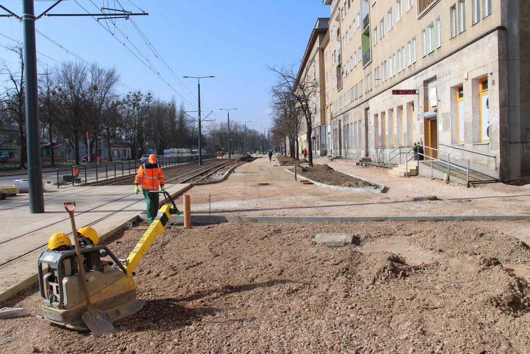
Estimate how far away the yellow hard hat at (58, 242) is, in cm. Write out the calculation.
Edges: (48, 242), (71, 242)
True size ≈ 22.6 cm
Size in the image = 71 − 48 = 23 px
Focal length ≈ 420 px
Depth = focal length × true size / size in the image = 420 × 22.6 / 23 = 412.7 cm
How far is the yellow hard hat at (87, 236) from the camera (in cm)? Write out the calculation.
Edges: (77, 236), (98, 236)
True size ≈ 22.1 cm
Size in the image = 98 − 77 = 21 px
Depth = focal length × true size / size in the image = 420 × 22.1 / 21 = 442.0 cm
